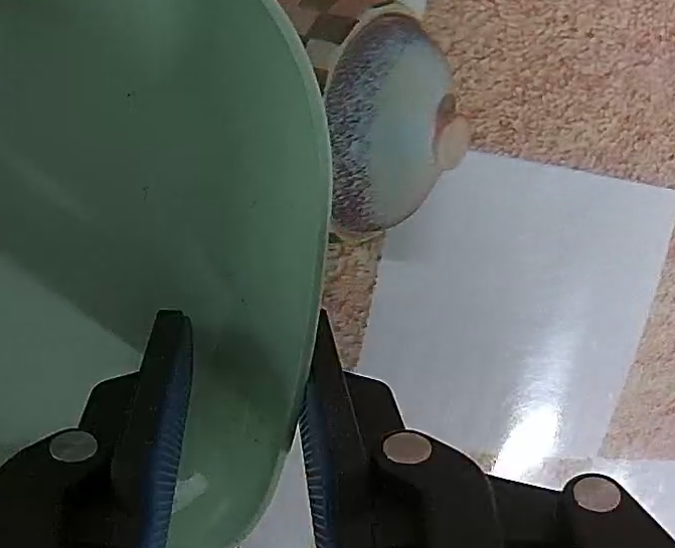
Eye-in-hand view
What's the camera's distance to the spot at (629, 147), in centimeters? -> 14.5 centimeters.
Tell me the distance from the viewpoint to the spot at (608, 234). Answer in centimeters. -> 15.1 centimeters.
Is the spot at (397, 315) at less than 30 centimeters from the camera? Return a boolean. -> True
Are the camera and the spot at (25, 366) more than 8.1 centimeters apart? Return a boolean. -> True
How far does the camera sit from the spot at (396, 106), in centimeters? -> 14.4 centimeters.
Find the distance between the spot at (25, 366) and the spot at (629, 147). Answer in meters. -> 0.164 meters.
